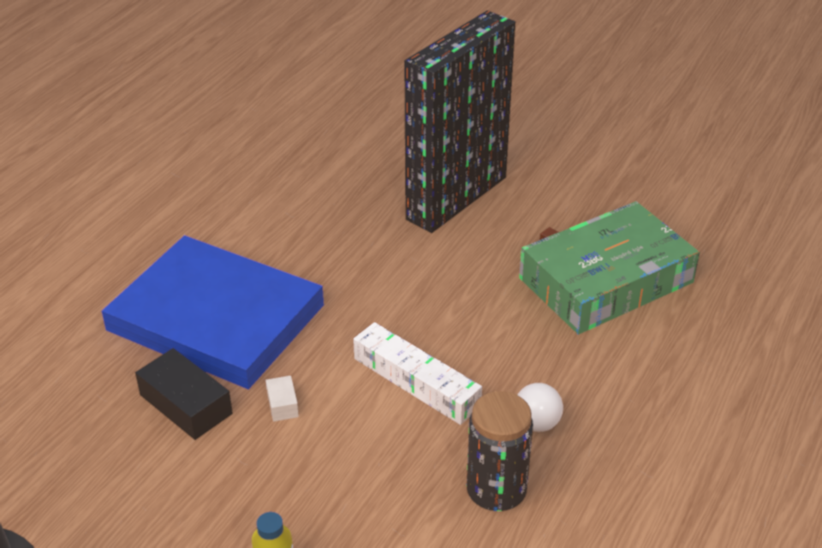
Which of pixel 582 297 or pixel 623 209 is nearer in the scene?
pixel 582 297

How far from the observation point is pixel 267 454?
155.9 cm

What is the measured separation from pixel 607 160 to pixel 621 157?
27 mm

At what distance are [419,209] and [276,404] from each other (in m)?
0.459

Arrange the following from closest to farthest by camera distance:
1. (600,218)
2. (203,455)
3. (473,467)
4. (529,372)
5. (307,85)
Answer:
(473,467), (203,455), (529,372), (600,218), (307,85)

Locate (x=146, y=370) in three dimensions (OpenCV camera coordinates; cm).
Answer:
(-35.9, 13.1, 161.2)

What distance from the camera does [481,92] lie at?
6.047ft

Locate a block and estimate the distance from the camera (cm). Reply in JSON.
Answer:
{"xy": [282, 398], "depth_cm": 159.8}

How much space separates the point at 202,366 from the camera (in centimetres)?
166.9

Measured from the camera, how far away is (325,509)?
4.891 feet

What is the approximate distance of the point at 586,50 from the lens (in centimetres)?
235.2

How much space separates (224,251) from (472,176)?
421mm

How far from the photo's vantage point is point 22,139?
2118mm

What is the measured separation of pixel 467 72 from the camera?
178.5 cm

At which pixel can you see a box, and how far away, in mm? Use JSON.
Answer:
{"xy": [457, 119], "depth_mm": 1822}

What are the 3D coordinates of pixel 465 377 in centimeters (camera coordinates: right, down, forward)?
(7.4, 14.0, 160.8)

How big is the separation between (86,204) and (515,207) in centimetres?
71.4

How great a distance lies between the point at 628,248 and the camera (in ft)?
5.848
